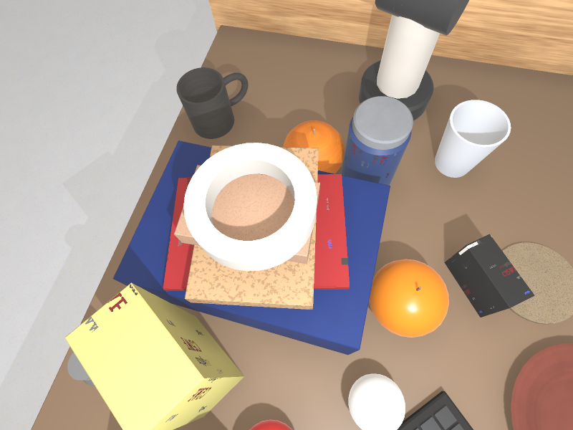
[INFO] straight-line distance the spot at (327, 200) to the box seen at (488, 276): 18.6 cm
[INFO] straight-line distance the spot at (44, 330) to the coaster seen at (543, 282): 126.9 cm
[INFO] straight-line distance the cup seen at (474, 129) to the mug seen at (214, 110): 35.1 cm
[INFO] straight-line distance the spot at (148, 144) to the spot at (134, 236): 108.0 cm
